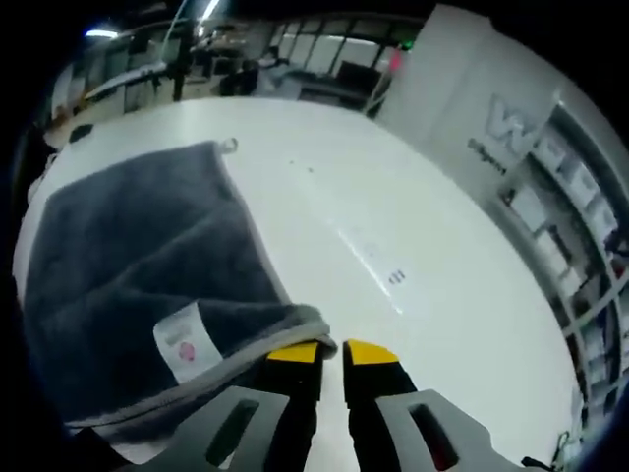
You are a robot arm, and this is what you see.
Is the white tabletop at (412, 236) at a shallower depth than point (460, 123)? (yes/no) yes
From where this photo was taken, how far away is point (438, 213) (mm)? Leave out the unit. 378
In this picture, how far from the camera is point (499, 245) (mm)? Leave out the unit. 441
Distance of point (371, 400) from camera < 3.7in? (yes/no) yes
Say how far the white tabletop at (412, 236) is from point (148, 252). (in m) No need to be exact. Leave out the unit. 0.32
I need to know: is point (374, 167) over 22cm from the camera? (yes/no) yes
